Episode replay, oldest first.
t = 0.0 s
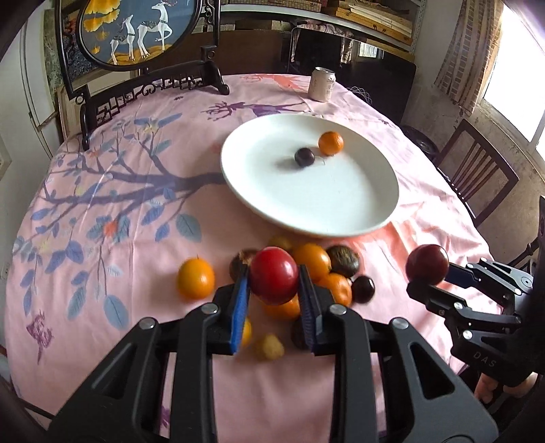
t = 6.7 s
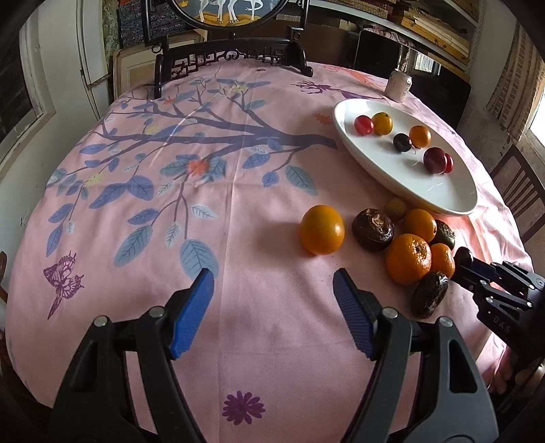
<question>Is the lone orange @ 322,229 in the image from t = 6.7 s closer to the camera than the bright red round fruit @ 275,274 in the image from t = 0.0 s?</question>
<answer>No</answer>
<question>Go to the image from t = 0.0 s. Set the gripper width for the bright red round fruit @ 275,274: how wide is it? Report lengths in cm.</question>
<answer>2.5 centimetres</answer>
